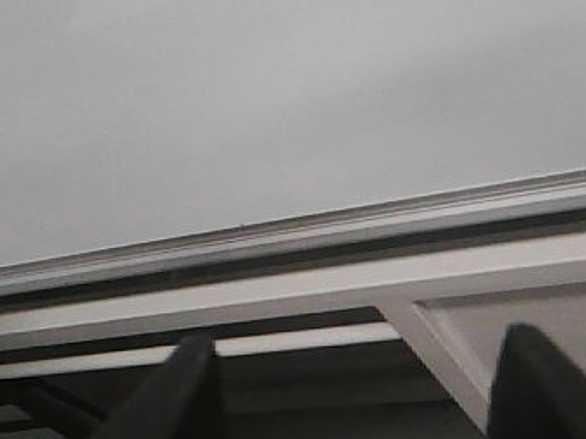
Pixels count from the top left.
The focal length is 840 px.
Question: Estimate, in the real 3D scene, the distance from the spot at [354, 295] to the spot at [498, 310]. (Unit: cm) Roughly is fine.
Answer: About 7 centimeters

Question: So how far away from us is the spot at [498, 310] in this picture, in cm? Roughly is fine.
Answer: About 42 centimeters

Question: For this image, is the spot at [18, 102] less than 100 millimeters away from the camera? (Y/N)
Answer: N

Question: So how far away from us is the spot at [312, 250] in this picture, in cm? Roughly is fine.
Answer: About 40 centimeters

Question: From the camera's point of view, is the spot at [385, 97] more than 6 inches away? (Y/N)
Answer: Y

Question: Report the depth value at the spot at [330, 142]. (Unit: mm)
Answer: About 326 millimeters

